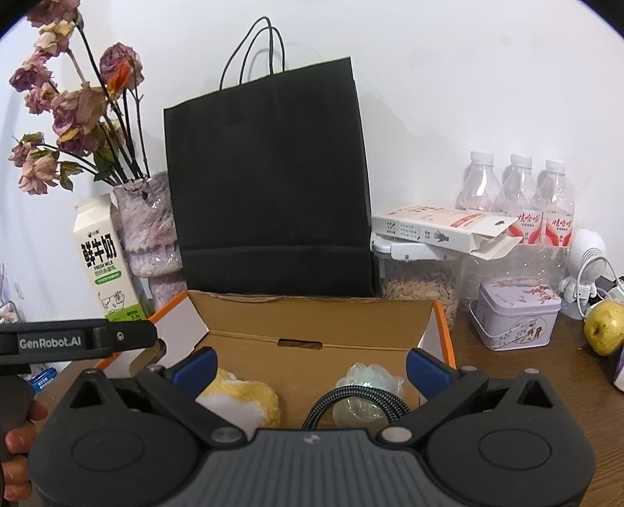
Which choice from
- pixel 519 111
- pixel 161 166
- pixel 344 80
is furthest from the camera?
pixel 161 166

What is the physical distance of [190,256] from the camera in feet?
1.21

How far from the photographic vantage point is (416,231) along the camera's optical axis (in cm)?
29.0

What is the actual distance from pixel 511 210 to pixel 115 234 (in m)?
0.56

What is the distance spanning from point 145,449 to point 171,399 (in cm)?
2.3

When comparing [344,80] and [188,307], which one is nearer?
[344,80]

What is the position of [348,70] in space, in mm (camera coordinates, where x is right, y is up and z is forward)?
(34, 201, 220)

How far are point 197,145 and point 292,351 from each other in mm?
281

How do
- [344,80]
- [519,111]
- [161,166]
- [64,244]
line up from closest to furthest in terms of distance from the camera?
[344,80] < [519,111] < [161,166] < [64,244]

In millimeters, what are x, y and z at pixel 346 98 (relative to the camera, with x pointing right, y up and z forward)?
(32, 174, 235)

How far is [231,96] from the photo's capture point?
0.27 metres

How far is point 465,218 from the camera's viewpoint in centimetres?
27.6

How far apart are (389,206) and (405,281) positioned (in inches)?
4.98

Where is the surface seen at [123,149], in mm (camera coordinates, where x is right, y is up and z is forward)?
(-284, 199, 335)

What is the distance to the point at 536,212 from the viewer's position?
0.29 metres

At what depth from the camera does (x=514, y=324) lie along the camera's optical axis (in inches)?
10.77

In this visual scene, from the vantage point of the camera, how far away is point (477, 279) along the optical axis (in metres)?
0.34

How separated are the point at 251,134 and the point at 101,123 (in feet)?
0.73

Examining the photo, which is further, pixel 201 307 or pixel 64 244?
pixel 64 244

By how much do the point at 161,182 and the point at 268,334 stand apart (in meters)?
0.26

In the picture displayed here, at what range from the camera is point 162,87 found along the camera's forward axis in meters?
0.38

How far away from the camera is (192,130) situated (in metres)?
0.30
